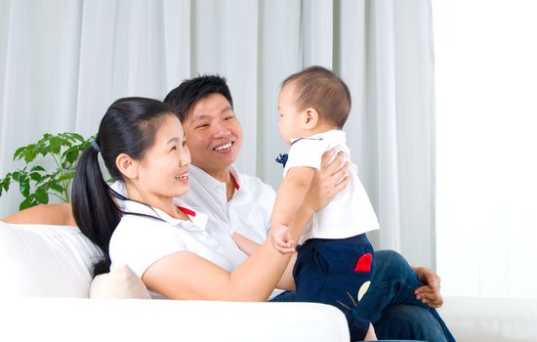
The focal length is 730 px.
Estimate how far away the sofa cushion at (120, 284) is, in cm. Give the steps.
Edge pixels: (89, 293), (150, 293)
True size ≈ 11.4 cm
Size in pixels = 150 − 89 = 61 px
Distance from the camera = focal length × true size / size in pixels = 730 × 11.4 / 61 = 136.4 cm
